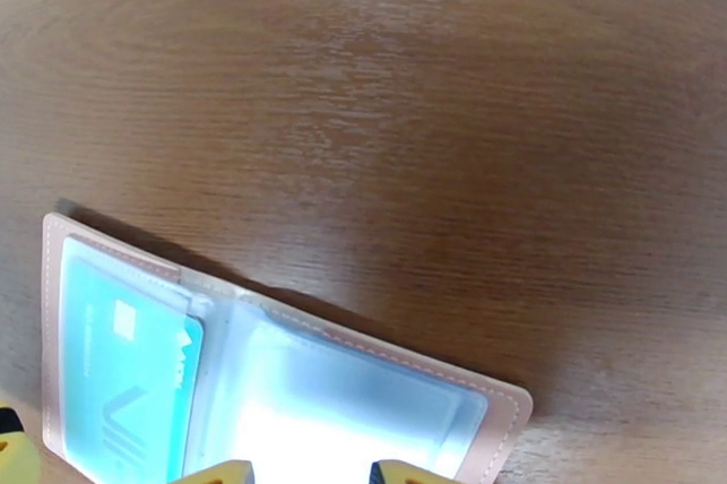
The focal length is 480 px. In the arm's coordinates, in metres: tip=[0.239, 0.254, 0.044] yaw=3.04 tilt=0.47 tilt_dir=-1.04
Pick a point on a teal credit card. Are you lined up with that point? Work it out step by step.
Teal credit card: pixel (131, 349)
Going straight down, the gripper lands at: (374, 399)
Offset right in the picture ≈ -0.076 m
Offset up in the picture ≈ 0.005 m
Picture right, in the arm's axes = (cos(yaw), sin(yaw)) = (cos(3.04), sin(3.04)) = (-0.995, 0.101)
Picture up, in the arm's axes = (-sin(yaw), cos(yaw)) = (-0.101, -0.995)
Move = offset right × picture right + offset up × picture up = -0.076 × (-0.995, 0.101) + 0.005 × (-0.101, -0.995) = (0.075, -0.013) m
Goal = tip + move = (0.239, 0.254) + (0.075, -0.013) = (0.314, 0.241) m
Distance to move = √(0.075² + (-0.013)²) = 0.076 m
Lined up (within 0.02 m)? 0.076 ≥ 0.02, so no
